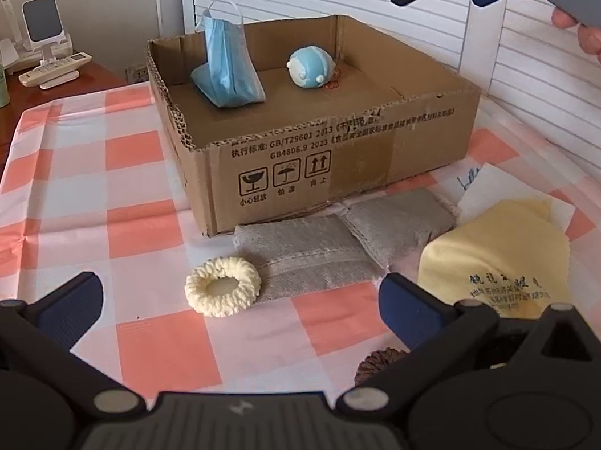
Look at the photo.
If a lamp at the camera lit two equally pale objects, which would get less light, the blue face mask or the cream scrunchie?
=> the blue face mask
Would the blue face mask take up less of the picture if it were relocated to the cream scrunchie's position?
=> no
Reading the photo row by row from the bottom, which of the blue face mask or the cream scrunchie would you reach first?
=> the cream scrunchie
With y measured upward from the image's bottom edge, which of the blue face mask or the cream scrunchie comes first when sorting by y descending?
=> the blue face mask
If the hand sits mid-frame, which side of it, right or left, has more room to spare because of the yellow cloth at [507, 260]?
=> left
